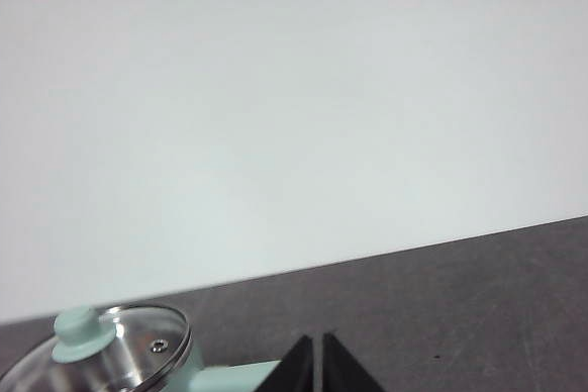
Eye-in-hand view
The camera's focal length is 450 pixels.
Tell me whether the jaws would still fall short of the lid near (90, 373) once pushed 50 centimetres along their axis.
No

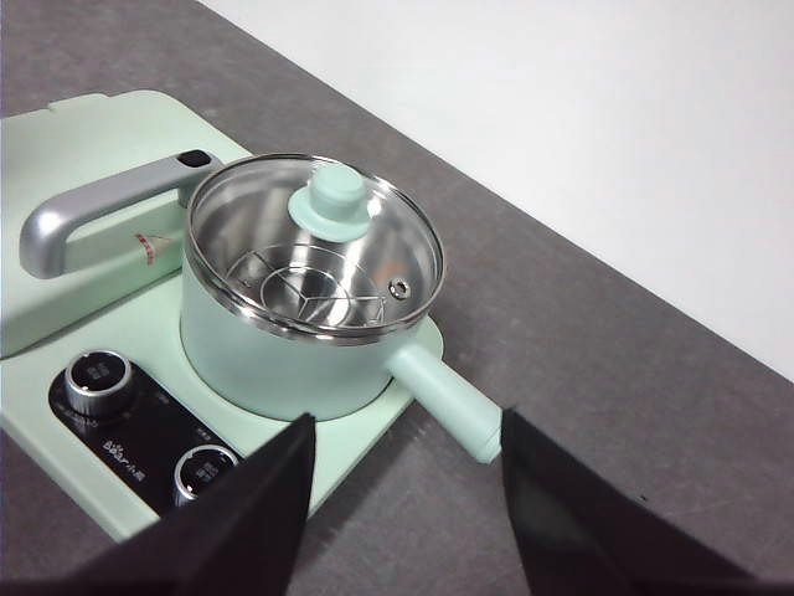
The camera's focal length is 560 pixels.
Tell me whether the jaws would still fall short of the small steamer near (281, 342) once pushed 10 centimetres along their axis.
Yes

